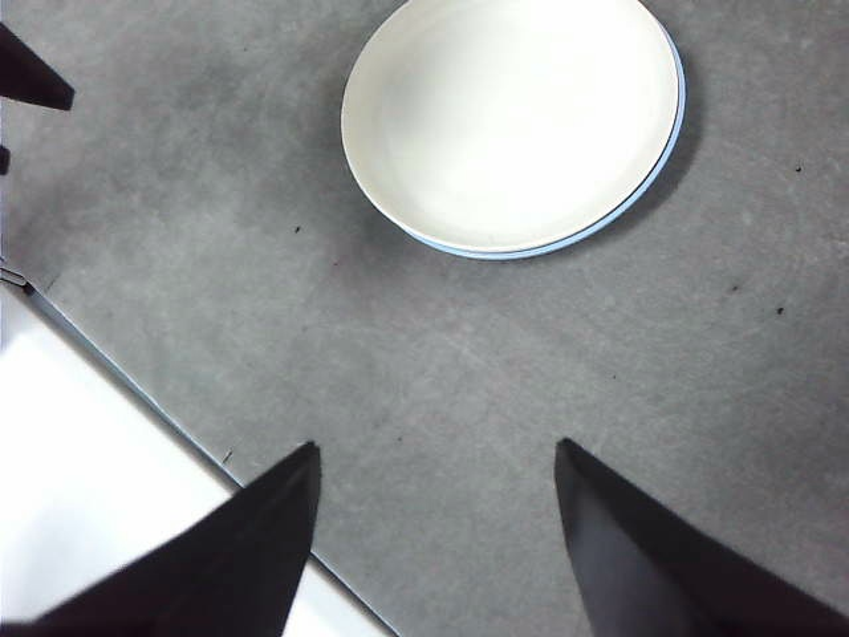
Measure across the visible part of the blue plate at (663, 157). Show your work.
Physical size ≈ 20.3 cm
Edges: (341, 130), (679, 130)
Size in the image = 679 - 341 = 338 px
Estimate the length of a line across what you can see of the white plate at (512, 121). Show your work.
Physical size ≈ 20.3 cm
Edges: (341, 130), (679, 130)
Size in the image = 679 - 341 = 338 px
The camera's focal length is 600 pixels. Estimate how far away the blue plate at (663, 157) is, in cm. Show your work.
Depth = focal length · physical size / size in the image = 600 · 20.3 / 338 = 36.0 cm
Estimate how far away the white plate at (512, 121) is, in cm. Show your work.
Depth = focal length · physical size / size in the image = 600 · 20.3 / 338 = 36.0 cm
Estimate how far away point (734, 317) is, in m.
0.318
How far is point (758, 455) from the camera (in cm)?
29.6
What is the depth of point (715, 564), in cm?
7.7
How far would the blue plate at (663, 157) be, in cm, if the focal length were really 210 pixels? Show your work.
Depth = focal length · physical size / size in the image = 210 · 20.3 / 338 = 12.6 cm
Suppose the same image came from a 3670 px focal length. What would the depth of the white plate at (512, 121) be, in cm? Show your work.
Depth = focal length · physical size / size in the image = 3670 · 20.3 / 338 = 220.4 cm
